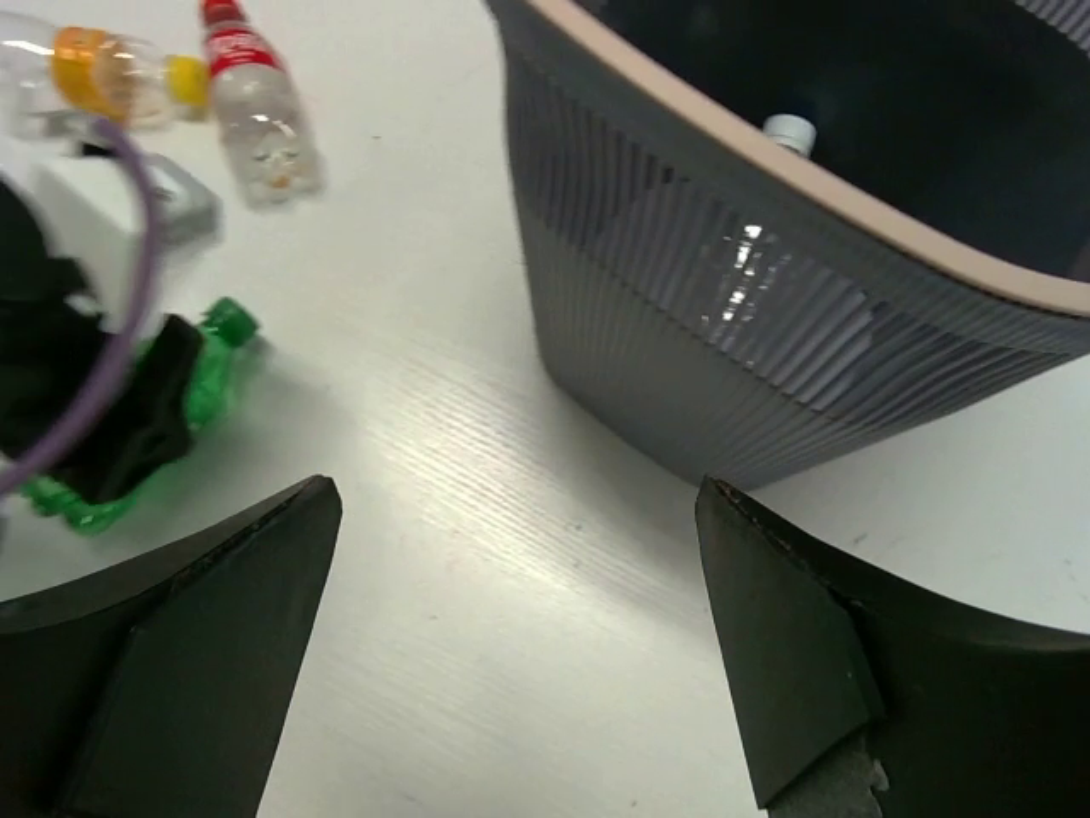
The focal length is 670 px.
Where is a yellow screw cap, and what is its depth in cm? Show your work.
Position in the image: (188, 72)
Edges: (188, 57), (188, 104)
Size in the image = 104 - 57 = 47 px
Actual size ~ 3.2 cm
Distance from the camera = focal length * actual size / size in the image = 670 * 3.2 / 47 = 45.6 cm
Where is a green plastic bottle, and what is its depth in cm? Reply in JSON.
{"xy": [229, 328], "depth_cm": 41.8}
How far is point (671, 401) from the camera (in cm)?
30.2
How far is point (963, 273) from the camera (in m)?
0.132
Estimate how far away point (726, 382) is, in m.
0.250
